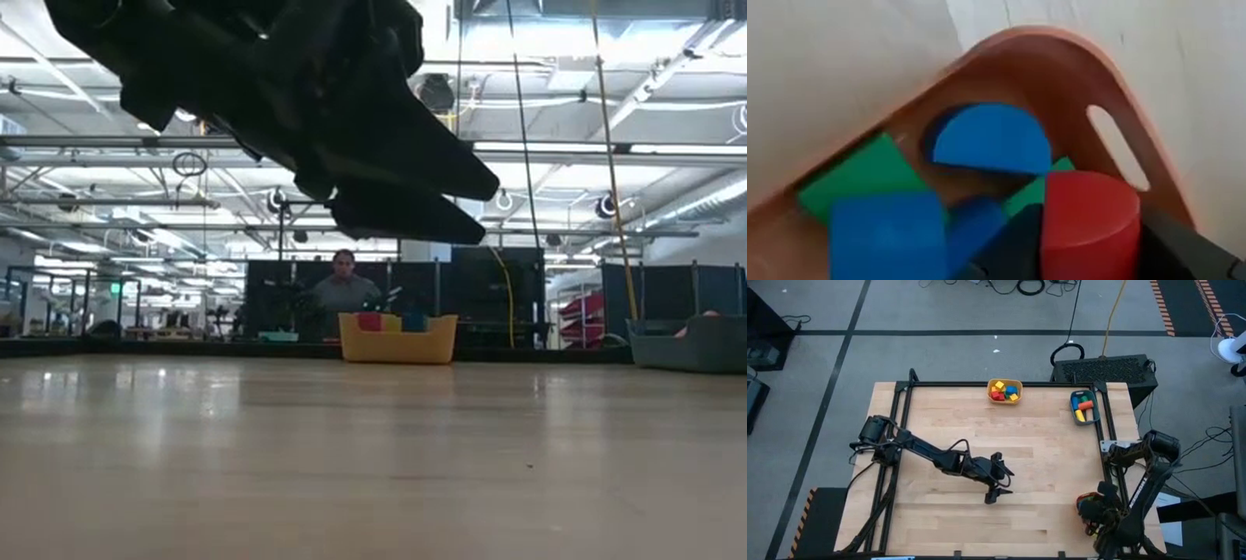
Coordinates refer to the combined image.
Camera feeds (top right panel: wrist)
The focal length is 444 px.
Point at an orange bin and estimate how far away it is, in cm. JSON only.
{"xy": [1059, 70], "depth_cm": 13.3}
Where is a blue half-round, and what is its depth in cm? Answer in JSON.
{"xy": [993, 142], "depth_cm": 13.3}
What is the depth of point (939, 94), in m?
0.146
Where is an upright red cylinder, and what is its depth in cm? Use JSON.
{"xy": [1084, 265], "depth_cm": 8.1}
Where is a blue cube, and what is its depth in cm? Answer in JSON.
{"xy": [889, 247], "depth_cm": 12.0}
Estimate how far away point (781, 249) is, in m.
0.145
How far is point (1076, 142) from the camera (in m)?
0.157
